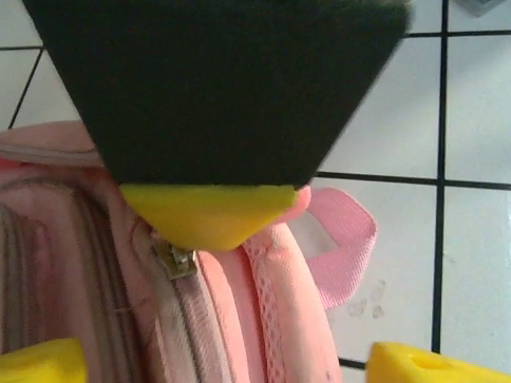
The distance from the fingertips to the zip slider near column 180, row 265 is 27 mm.
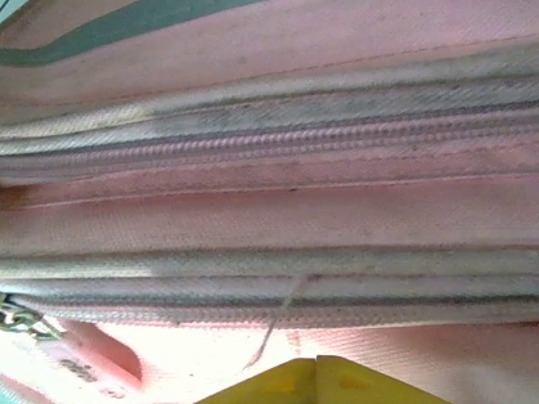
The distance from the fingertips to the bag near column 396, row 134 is 51 mm.
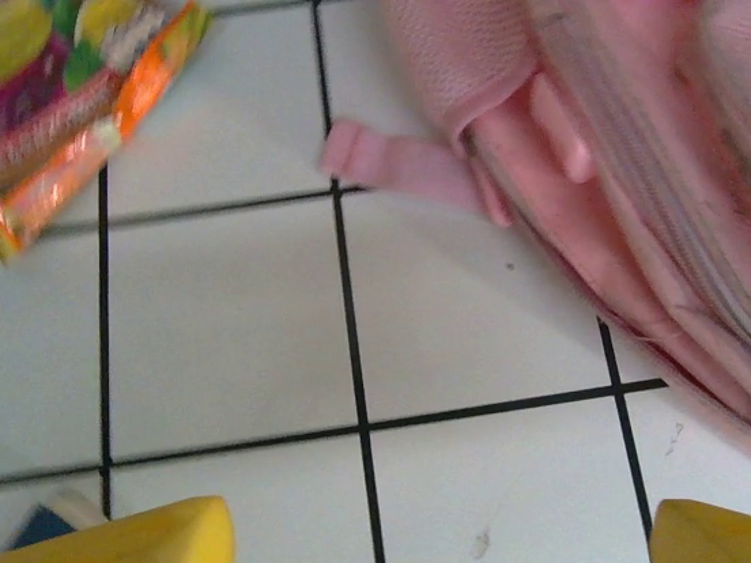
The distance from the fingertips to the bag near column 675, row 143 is 142 mm.
